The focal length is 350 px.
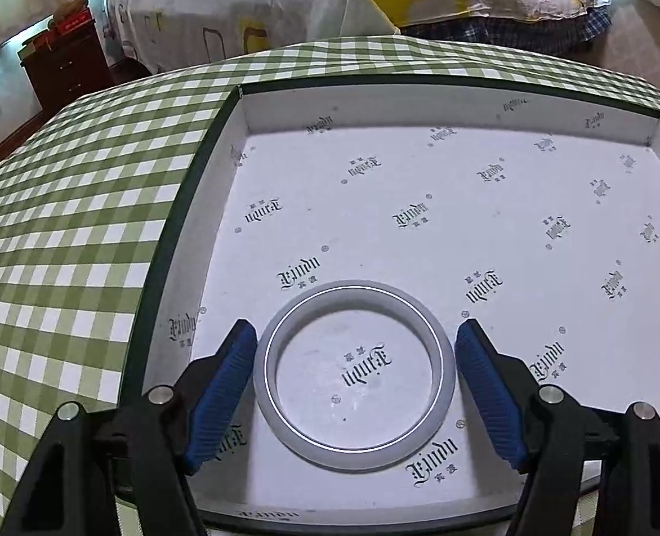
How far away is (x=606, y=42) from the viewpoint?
906 mm

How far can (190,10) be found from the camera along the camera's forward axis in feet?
1.89

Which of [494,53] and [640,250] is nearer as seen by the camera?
[640,250]

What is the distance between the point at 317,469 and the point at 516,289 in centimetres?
10.6

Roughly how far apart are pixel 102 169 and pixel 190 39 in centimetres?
66.8

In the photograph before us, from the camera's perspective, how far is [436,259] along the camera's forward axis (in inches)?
5.70

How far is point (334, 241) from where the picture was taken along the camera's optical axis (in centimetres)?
15.4

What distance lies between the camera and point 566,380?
0.11m

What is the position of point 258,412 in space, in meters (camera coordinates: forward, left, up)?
(0.114, 0.026, -0.051)

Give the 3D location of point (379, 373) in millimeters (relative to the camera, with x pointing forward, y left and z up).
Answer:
(118, -17, -37)

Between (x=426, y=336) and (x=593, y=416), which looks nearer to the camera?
(x=593, y=416)

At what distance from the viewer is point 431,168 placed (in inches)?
6.97

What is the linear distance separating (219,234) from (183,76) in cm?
22.3

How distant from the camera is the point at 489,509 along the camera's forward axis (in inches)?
3.27

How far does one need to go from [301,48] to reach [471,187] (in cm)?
25.1

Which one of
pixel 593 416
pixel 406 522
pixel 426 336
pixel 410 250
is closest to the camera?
pixel 593 416

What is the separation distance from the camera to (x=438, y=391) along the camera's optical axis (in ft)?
0.36

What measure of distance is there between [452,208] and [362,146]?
0.220ft

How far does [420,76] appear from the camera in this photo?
0.18 metres

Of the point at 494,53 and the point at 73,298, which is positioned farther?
the point at 494,53

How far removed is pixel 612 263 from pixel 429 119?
0.14 meters

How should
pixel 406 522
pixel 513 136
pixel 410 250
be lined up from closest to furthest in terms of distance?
pixel 406 522, pixel 410 250, pixel 513 136

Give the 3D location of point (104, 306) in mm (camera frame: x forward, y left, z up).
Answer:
(146, 112, -21)
